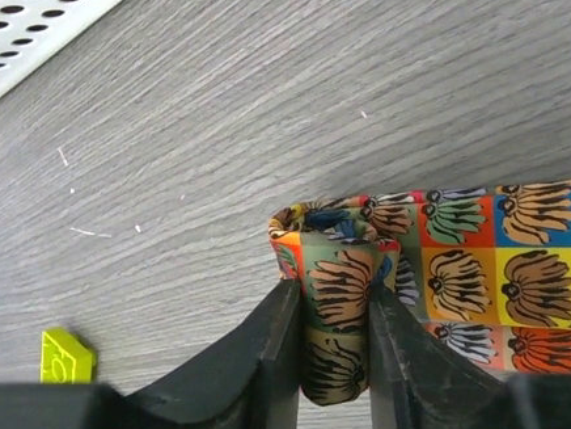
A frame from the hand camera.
What's the depth of the point at column 299, row 259 in this frame? In m, please. Number only.
Answer:
0.134
Which of the point at column 356, row 315 and the point at column 206, row 286 is at the greater distance from the camera?
Answer:
point at column 206, row 286
Could you estimate how far the point at column 176, row 171 is from the camera? In m, please. Number only.
Answer:
0.231
